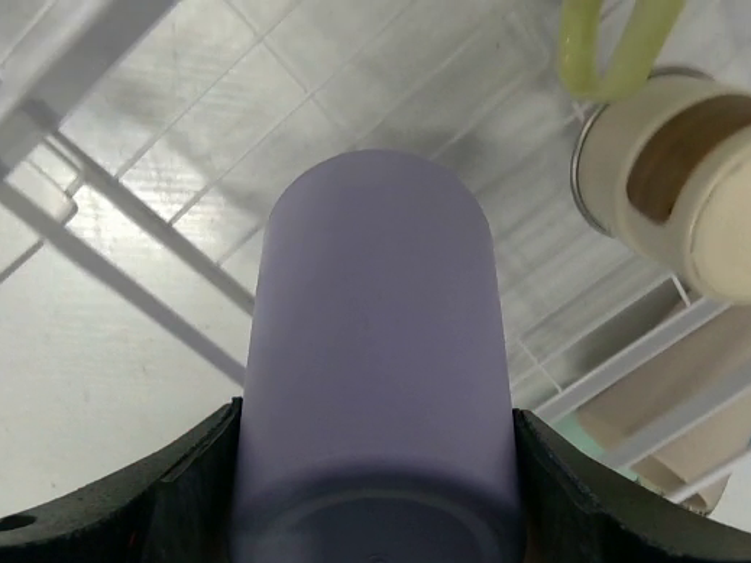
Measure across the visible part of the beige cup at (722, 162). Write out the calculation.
Physical size ~ 6.7 cm
Edges: (683, 276), (746, 94)
Size in the image = sqrt((746 - 683)**2 + (276 - 94)**2) = 193 px
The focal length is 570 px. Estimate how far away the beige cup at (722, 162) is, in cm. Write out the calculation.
Distance from the camera = focal length * physical size / size in the image = 570 * 6.7 / 193 = 19.8 cm
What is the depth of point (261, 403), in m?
0.117
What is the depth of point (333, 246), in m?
0.134
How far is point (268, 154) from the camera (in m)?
0.276
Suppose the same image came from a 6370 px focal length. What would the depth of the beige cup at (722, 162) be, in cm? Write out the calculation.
Distance from the camera = focal length * physical size / size in the image = 6370 * 6.7 / 193 = 221.1 cm
